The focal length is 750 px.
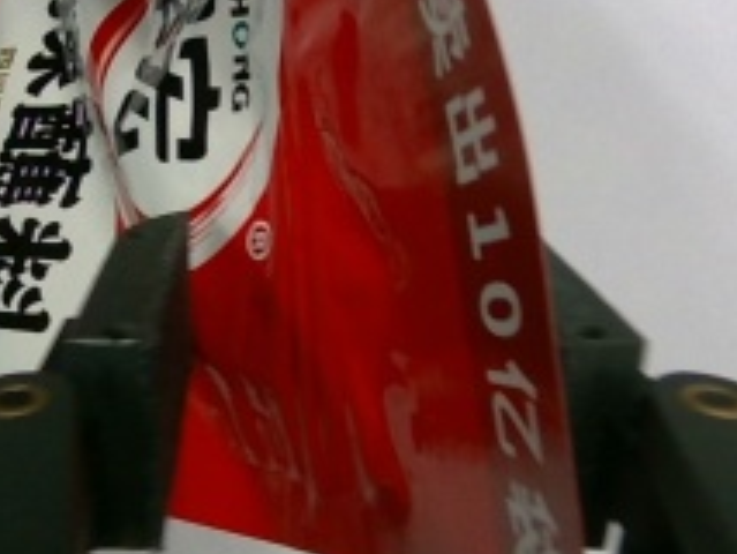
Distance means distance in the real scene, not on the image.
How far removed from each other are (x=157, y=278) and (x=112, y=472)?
0.072ft

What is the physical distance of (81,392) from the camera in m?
0.070

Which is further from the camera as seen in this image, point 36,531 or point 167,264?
point 167,264

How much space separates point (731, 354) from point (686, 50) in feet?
0.326

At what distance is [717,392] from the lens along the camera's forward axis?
3.00 inches

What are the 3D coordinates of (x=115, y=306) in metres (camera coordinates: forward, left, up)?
(0.077, 0.027, -0.003)

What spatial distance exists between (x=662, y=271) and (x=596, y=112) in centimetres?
5.3

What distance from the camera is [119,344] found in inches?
2.78

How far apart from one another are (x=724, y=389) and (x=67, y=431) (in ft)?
0.199

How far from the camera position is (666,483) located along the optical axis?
0.228 feet

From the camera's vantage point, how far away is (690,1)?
261 mm

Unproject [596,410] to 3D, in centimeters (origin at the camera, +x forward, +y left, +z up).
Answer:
(7.9, -2.2, -1.3)

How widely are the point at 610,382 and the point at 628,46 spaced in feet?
0.667

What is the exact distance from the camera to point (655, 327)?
8.79 inches

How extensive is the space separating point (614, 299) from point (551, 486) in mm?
171

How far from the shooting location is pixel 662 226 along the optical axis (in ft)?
0.765

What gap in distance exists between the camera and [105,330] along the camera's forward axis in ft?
0.239

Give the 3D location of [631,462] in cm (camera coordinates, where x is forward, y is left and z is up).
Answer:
(7.8, -2.5, -1.8)

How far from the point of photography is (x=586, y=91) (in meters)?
0.245
